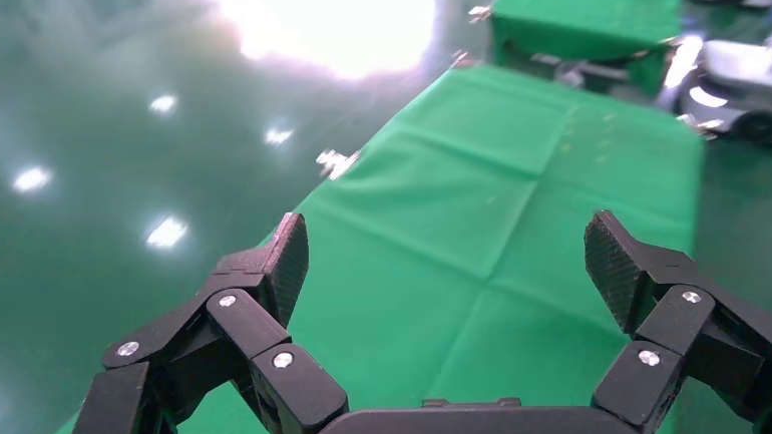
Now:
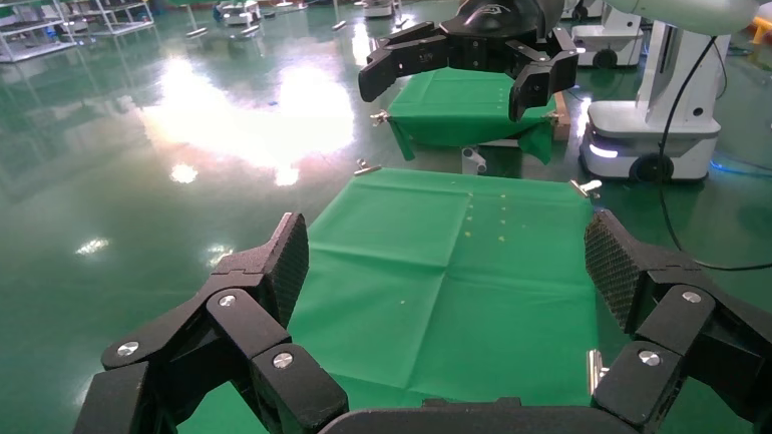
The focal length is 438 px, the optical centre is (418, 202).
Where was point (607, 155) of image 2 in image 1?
[708, 103]
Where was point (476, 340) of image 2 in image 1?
[562, 250]
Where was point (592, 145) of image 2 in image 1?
[694, 89]
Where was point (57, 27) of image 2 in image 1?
out of view
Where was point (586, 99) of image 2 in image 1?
[697, 37]
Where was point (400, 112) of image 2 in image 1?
[505, 9]
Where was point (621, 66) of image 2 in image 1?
[748, 6]
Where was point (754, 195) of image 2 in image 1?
out of view
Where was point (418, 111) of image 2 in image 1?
[524, 13]
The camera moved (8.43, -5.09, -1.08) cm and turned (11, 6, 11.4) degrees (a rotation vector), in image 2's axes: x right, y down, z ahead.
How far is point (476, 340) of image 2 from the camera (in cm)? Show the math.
Same point in image 1: (562, 250)
Lens distortion: small
With the camera's turn undone = (562, 250) rotated by (-11, -6, -11.4) degrees = (532, 309)
Shift in x = 532 - 476 = 56 px
Pixels from centre = 532 - 418 = 114 px
Depth = (focal length * move right - pixels from centre * move ahead) / shift = (438 * 8.43 - 114 * (-1.08)) / 56 = (3692.34 - (-123.12)) / 56 = 3815.46 / 56 = 68.1 cm
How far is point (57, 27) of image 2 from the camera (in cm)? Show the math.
Same point in image 1: out of view, so can't triangulate
Depth: about 534.6 cm
